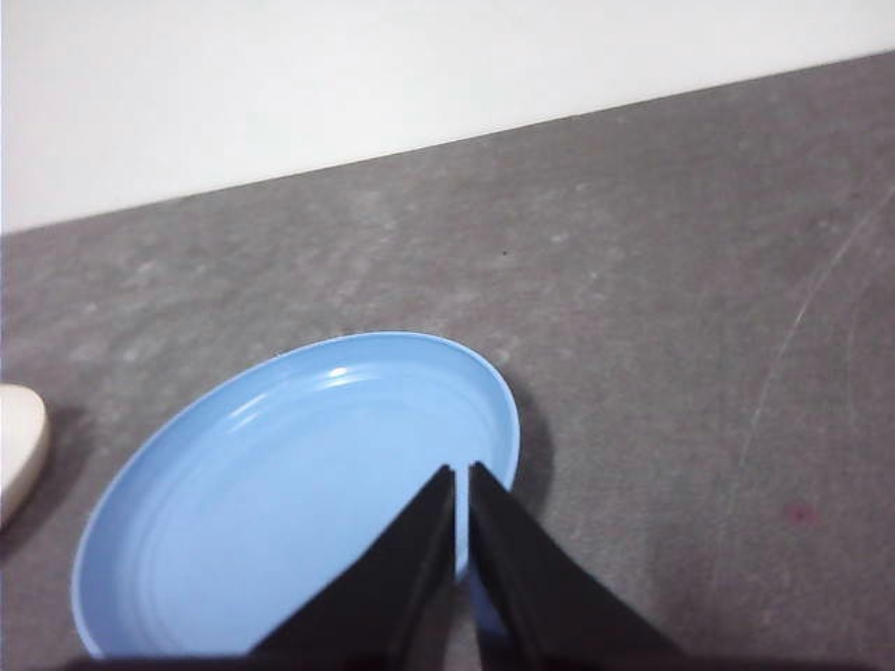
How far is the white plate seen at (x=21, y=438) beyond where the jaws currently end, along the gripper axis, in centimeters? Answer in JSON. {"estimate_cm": 23.0}
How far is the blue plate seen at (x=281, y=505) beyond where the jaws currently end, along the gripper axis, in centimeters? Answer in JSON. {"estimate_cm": 14.4}
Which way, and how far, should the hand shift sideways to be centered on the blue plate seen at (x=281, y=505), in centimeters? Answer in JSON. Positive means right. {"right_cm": -8.4}
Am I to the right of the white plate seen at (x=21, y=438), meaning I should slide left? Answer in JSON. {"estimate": true}
